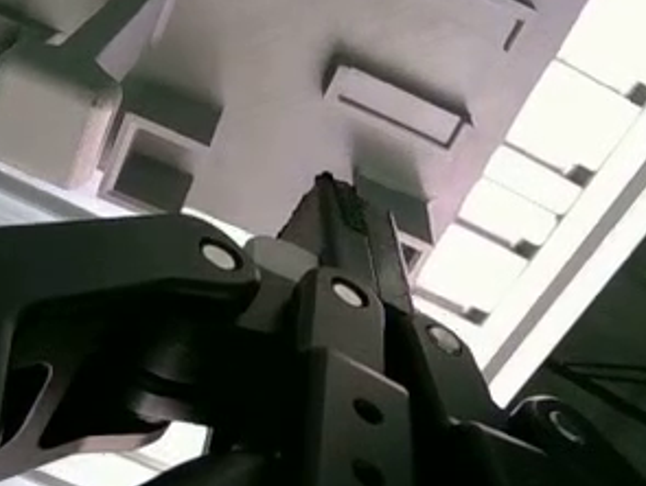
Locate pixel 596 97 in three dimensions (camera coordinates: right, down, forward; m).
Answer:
(0.108, -0.057, 0.352)

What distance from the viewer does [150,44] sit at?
0.337 meters

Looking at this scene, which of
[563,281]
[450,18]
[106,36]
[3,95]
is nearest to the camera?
[3,95]

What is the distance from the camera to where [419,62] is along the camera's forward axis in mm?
340

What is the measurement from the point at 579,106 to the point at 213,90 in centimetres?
14.6

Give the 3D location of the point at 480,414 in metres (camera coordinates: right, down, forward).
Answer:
(0.020, 0.022, 0.112)

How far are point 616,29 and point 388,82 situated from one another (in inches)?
3.49

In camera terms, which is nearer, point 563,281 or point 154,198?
point 154,198

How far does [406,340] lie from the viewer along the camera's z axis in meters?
0.124

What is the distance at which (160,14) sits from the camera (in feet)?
1.084

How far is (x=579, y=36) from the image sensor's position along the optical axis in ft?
1.118

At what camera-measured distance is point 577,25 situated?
0.339m

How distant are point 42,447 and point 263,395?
0.094 ft

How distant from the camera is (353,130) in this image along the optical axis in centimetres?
35.4

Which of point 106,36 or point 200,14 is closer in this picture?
point 106,36

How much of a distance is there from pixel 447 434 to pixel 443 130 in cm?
25.0

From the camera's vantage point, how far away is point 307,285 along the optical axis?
0.122 metres

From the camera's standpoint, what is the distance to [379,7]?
1.084 feet

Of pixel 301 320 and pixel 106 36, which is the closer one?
pixel 301 320

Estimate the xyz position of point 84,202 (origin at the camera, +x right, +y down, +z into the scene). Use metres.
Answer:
(-0.105, -0.018, 0.378)

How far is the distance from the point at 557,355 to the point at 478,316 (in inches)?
39.95

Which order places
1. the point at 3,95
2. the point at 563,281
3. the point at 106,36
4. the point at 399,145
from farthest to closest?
1. the point at 563,281
2. the point at 399,145
3. the point at 106,36
4. the point at 3,95

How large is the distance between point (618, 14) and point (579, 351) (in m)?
1.091
